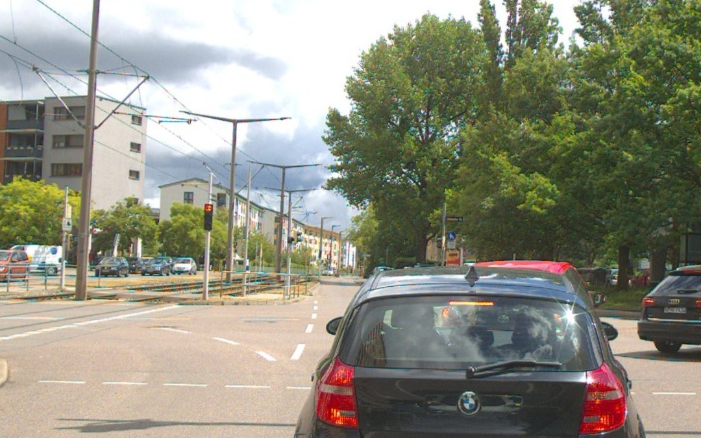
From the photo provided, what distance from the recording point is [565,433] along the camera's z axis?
4.45 meters

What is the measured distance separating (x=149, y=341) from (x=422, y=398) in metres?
14.8

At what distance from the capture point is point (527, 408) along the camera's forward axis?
14.5ft

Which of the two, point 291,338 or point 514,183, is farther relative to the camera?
point 514,183

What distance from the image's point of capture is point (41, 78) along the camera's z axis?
1356 inches

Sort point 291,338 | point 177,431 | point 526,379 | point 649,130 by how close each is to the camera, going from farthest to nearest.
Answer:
1. point 649,130
2. point 291,338
3. point 177,431
4. point 526,379

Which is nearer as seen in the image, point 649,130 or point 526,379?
point 526,379

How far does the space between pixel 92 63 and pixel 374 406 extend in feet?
102

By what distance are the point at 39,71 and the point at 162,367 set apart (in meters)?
22.9

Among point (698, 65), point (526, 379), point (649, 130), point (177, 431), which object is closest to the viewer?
point (526, 379)

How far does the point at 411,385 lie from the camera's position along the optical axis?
4573 mm

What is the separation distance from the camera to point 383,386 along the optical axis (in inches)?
182

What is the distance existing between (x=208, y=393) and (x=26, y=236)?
63421 millimetres

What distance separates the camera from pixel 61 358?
1485 centimetres

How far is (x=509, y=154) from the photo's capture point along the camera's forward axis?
5252cm

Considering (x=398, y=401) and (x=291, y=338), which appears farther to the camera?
(x=291, y=338)

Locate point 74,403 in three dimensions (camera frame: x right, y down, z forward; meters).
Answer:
(-2.71, 1.74, 10.52)

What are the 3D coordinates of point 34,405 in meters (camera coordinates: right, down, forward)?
(-3.04, 1.72, 10.35)

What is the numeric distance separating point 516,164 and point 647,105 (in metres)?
10.9

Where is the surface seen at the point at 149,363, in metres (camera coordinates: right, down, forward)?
(-2.67, 1.84, 14.21)

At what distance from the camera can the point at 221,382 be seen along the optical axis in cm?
1222

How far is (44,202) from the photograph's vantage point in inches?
2864

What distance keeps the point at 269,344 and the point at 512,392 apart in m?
13.9
